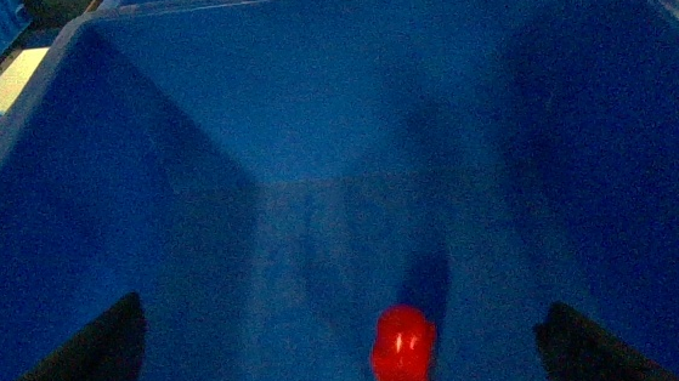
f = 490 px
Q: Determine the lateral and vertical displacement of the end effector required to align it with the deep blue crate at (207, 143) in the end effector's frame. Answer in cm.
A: 9.0 left, 9.0 down
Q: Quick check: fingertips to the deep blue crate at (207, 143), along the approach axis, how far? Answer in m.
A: 0.293
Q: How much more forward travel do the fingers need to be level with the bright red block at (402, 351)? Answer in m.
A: 0.116
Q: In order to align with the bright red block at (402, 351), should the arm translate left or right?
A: right
